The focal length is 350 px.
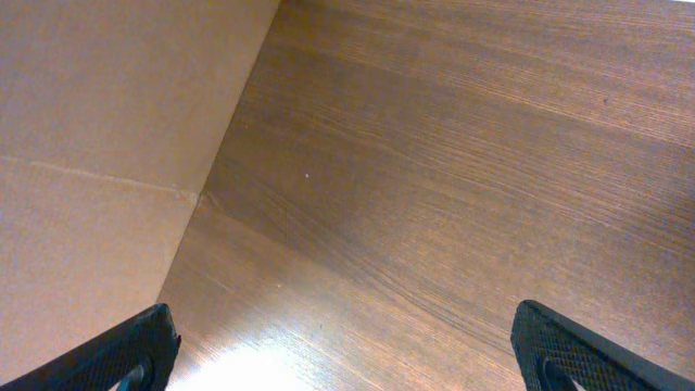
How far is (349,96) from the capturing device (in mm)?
498

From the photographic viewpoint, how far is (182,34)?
0.443 metres

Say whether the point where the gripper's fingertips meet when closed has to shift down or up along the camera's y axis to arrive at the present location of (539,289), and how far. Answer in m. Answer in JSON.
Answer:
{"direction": "down", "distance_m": 0.067}

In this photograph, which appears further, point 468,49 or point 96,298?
point 96,298

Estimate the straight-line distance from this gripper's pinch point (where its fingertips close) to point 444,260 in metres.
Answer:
0.346

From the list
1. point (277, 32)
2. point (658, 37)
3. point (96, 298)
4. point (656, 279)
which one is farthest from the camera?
point (277, 32)

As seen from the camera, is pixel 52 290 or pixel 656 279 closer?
pixel 656 279

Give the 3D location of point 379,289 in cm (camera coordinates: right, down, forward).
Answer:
(3.9, 11.6, 44.2)

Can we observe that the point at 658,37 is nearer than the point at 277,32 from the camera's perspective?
Yes

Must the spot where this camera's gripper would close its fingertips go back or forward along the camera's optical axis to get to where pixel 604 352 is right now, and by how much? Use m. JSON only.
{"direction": "back", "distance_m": 0.030}

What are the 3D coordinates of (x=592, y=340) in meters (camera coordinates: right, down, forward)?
(0.049, 0.029, 0.070)

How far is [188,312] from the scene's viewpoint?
54.9cm

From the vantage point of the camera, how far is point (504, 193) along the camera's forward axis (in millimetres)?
405

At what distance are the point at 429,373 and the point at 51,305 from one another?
467 mm

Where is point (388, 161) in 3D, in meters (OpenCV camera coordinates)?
(0.052, -0.046, 0.462)

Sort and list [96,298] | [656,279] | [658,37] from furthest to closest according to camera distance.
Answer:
[96,298] > [658,37] > [656,279]

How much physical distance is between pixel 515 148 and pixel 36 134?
0.509 meters

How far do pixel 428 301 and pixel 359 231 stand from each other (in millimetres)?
120

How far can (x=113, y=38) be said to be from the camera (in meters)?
0.376

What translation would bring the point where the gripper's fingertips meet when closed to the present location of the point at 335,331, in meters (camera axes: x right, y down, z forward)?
(-0.017, 0.141, 0.360)

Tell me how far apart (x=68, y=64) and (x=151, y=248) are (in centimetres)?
27.8

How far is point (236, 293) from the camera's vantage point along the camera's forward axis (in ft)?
1.705

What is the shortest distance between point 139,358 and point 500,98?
441mm

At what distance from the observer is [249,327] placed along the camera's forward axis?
0.504 m

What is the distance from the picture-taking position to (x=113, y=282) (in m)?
0.497

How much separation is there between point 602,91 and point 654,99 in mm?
47

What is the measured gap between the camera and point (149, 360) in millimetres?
83
